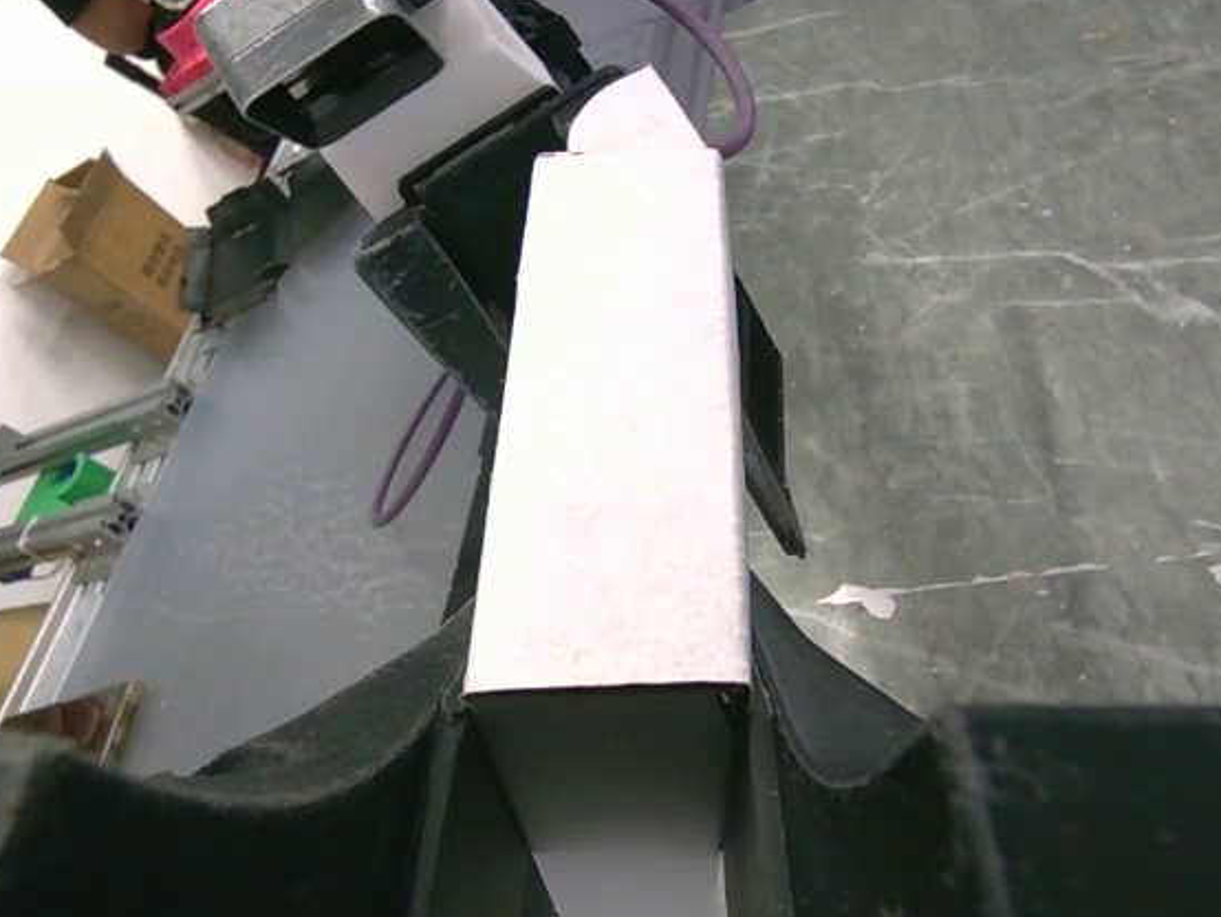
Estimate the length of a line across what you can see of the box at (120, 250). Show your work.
True span ≈ 34.9 cm
Endpoints: (84, 307), (152, 201)
Apparent span = sqrt((152 - 84)^2 + (307 - 201)^2) = 126 px
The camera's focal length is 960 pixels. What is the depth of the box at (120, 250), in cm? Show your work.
Depth = focal length * true span / apparent span = 960 * 34.9 / 126 = 265.9 cm
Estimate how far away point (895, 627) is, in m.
0.391
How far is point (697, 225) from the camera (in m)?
0.119
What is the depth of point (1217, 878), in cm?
3.1
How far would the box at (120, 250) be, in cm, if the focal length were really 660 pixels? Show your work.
Depth = focal length * true span / apparent span = 660 * 34.9 / 126 = 182.8 cm
